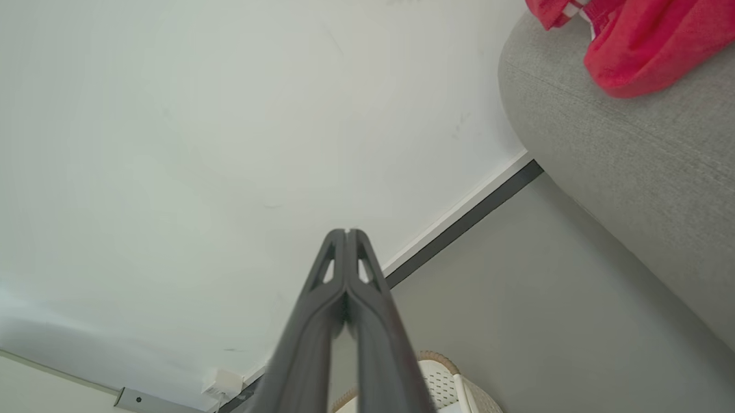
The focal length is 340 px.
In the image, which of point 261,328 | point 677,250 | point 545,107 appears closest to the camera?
point 677,250

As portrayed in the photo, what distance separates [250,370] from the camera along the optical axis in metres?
0.987

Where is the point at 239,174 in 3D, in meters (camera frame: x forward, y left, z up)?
(0.625, 0.243, 0.060)

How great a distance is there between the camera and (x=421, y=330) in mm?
695

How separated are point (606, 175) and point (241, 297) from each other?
2.546 ft

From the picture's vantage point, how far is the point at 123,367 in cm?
92.5

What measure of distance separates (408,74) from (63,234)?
76.0 cm

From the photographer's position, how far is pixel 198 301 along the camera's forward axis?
799 millimetres

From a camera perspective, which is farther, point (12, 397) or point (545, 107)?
point (12, 397)

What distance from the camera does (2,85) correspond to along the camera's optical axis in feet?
1.602

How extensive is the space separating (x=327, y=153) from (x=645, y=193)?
0.479m

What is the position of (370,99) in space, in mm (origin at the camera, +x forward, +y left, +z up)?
(575, -4, 182)

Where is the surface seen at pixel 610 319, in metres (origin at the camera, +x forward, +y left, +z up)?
(0.461, -0.334, -0.156)

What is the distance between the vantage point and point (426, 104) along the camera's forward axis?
59.0 centimetres

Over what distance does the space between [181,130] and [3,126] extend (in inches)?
12.00

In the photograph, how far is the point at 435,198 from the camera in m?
0.705

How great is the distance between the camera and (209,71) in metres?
0.521

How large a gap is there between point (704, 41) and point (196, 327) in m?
1.013

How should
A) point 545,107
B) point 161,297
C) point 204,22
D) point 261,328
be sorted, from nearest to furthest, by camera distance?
point 545,107 < point 204,22 < point 161,297 < point 261,328

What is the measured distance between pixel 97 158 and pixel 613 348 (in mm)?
870

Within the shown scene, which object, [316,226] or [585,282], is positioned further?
[316,226]

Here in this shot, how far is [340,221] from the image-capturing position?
70.7 cm
